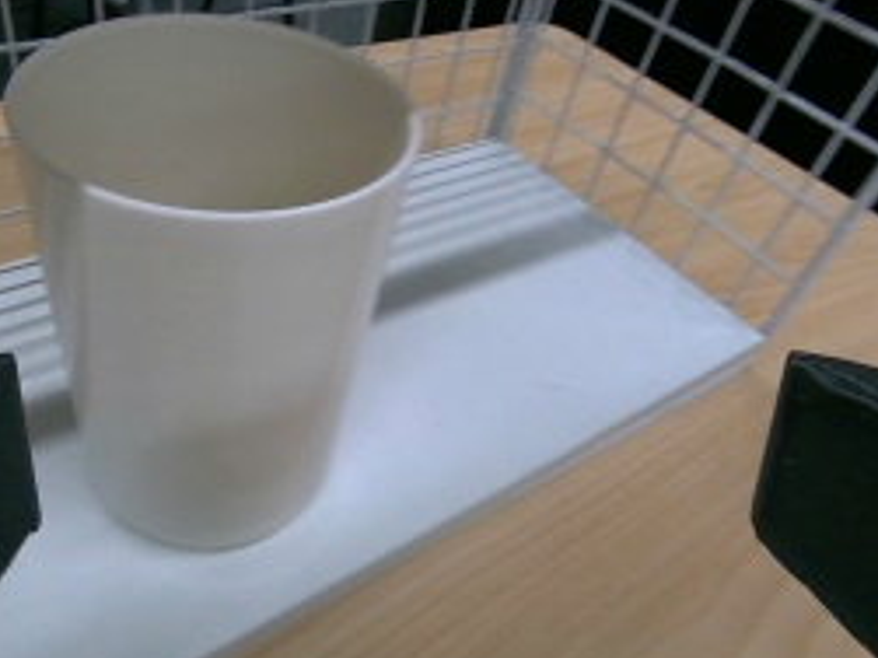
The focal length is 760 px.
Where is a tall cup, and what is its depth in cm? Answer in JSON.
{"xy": [215, 141], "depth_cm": 16.9}
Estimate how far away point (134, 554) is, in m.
0.18
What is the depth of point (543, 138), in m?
0.40
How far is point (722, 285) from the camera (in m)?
0.33
